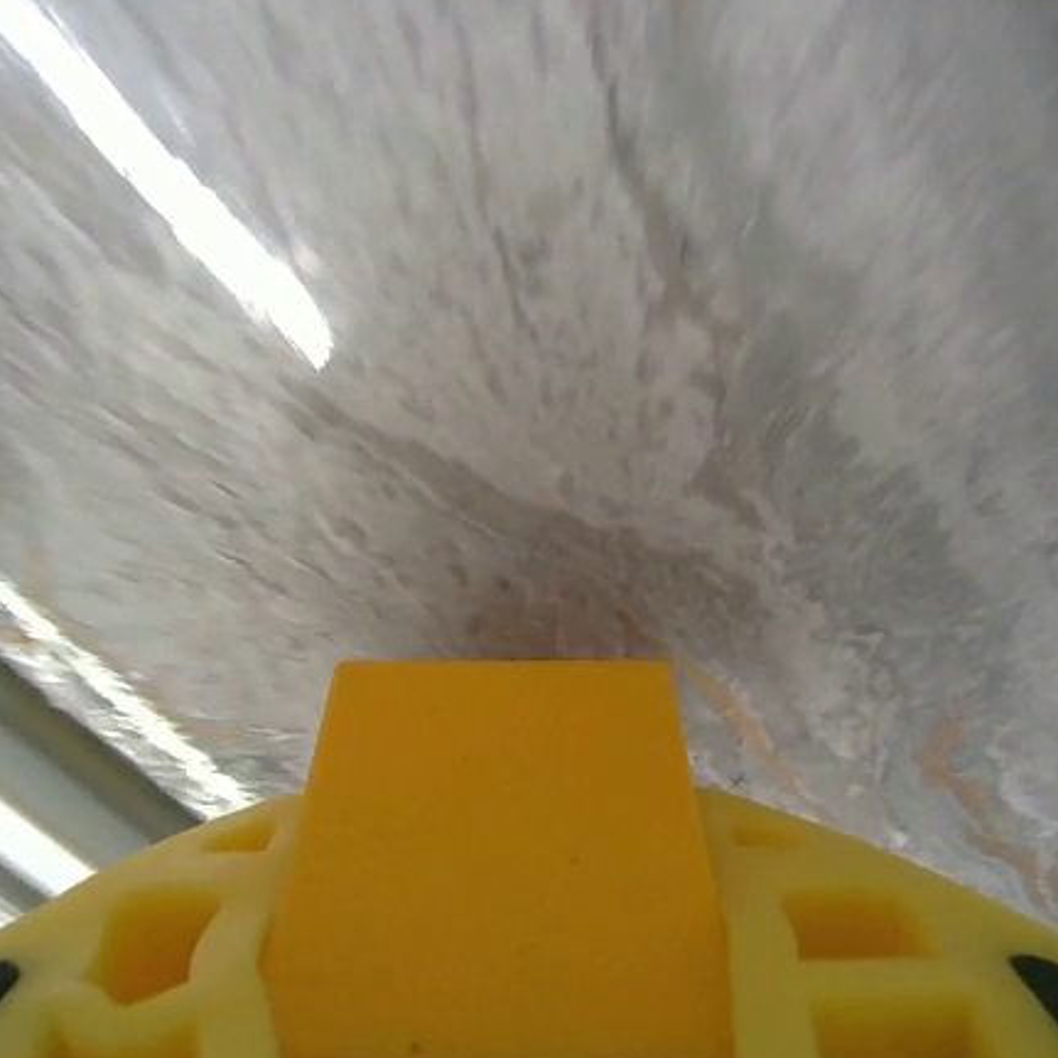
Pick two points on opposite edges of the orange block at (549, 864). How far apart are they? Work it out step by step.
Actual size ≈ 3.0 cm
Edge pixels: (290, 866), (709, 864)
Apparent size = √((709 - 290)² + (866 - 864)²) = 419 px
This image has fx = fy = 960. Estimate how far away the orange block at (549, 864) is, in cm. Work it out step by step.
Distance = focal length × actual size / apparent size = 960 × 3.0 / 419 = 6.9 cm
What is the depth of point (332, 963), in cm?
6.2
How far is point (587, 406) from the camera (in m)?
0.099
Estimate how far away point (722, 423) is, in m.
0.099
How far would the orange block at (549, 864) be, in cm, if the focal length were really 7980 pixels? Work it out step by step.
Distance = focal length × actual size / apparent size = 7980 × 3.0 / 419 = 57.1 cm
